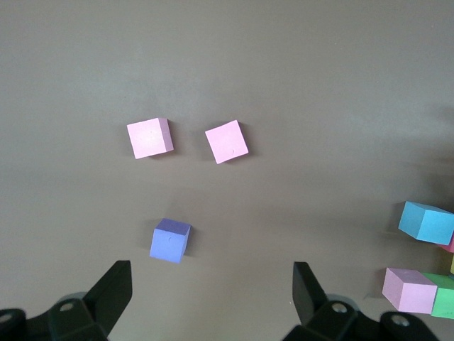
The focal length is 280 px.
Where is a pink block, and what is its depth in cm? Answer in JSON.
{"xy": [225, 138], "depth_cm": 49.1}
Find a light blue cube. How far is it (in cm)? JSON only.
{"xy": [171, 234], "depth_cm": 52.3}
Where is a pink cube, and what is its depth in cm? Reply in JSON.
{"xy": [407, 288], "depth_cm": 51.6}
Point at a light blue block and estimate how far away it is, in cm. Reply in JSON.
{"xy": [428, 223], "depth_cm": 49.2}
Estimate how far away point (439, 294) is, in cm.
51.5
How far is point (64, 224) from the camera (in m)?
0.590
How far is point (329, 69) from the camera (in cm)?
52.0
